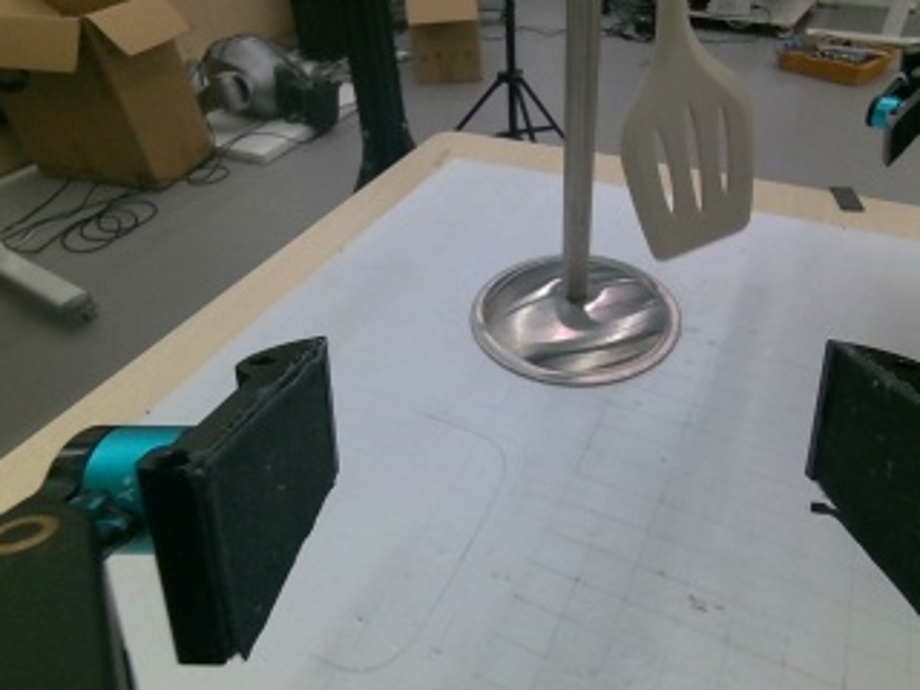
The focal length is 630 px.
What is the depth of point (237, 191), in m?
2.018
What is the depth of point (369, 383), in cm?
40.5
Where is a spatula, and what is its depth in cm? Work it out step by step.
Pixel: (688, 122)
Edge pixels: (625, 129), (751, 129)
Span in pixels = 751 - 625 = 126 px
Physical span ~ 7.4 cm
Depth = focal length * physical span / span in pixels = 630 * 7.4 / 126 = 37.0 cm
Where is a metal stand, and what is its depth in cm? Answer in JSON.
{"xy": [510, 79], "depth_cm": 169.6}
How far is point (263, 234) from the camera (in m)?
1.806
